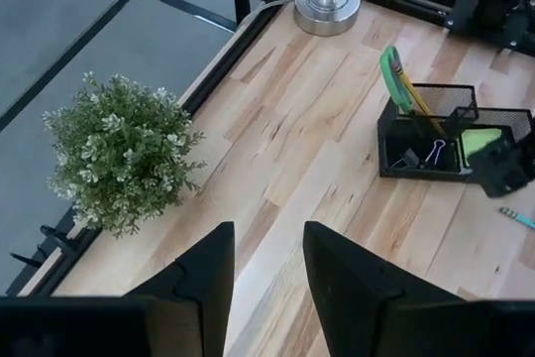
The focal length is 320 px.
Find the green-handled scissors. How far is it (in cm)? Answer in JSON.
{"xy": [390, 59], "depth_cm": 40.8}
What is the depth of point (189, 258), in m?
0.08
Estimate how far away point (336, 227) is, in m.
0.48
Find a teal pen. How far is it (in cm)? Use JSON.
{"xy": [504, 211], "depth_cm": 46.8}
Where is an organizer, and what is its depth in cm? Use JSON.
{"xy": [408, 135], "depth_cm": 48.5}
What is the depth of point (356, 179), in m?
0.51
